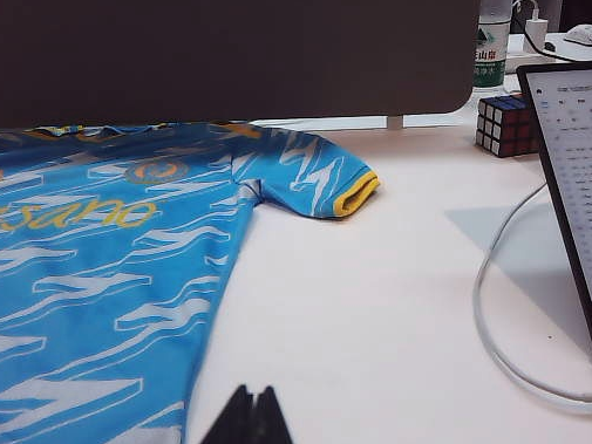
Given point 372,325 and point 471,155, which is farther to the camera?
point 471,155

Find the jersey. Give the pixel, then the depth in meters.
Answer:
[69,261], 0.468 meters

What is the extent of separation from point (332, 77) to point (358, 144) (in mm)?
95

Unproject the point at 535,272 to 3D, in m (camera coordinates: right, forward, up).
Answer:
(0.194, 0.430, -0.041)

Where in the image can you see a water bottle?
(492,15)

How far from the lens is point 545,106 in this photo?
384 mm

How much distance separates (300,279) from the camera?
1.432 ft

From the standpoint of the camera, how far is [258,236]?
503 mm

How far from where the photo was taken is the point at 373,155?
2.215ft

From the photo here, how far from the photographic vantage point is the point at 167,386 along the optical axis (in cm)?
33.2

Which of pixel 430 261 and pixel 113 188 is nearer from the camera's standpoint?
pixel 430 261

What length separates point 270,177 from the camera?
60.6cm

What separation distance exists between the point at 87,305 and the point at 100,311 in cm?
1.4

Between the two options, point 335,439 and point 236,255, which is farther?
point 236,255

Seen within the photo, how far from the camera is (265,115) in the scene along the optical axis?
0.709 m

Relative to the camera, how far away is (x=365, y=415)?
0.311 meters

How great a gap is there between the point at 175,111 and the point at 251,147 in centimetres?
11.4

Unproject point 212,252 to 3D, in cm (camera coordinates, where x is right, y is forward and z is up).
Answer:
(-7.4, 47.7, -2.7)

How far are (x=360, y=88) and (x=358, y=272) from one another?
32.8 cm
